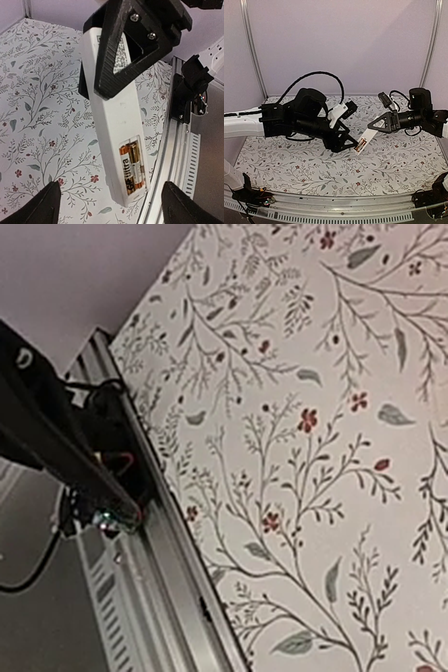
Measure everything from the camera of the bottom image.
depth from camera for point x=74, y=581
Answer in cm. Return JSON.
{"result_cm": 63.1}

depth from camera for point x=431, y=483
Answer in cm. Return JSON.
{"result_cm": 37.6}

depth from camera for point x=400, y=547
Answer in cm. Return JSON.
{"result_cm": 37.7}

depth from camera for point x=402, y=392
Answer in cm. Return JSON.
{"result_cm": 41.8}

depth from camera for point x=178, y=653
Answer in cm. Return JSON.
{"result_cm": 48.5}

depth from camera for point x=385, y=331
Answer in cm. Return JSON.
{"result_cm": 44.8}

